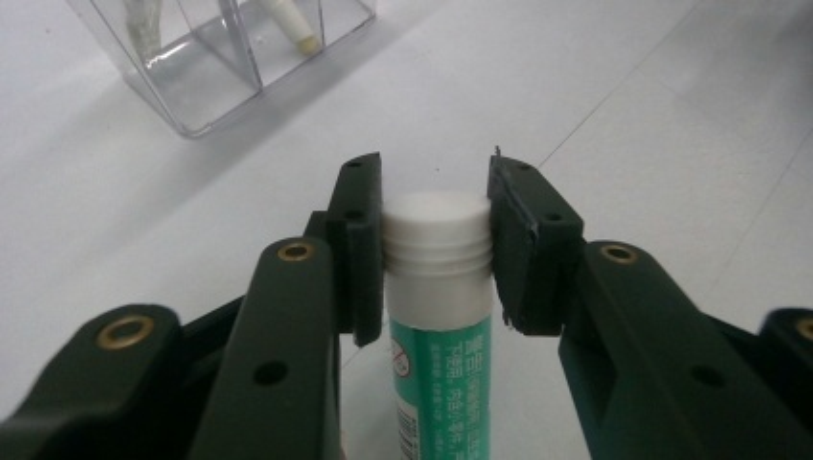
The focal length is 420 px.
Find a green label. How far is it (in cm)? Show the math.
Position in the image: (441, 359)
Edges: (395, 388), (487, 388)
Size in pixels = 487 − 395 = 92 px
Real size ≈ 2.2 cm
Distance = focal length × real size ÷ size in pixels = 420 × 2.2 ÷ 92 = 10.0 cm
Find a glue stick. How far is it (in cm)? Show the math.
Position in the image: (436, 221)
Edges: (391, 327), (489, 325)
Size in pixels = √((489 − 391)² + (327 − 325)²) = 98 px
Real size ≈ 2.3 cm
Distance = focal length × real size ÷ size in pixels = 420 × 2.3 ÷ 98 = 9.9 cm
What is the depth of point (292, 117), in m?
0.202
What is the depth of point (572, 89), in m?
0.225
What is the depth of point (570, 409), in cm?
15.7
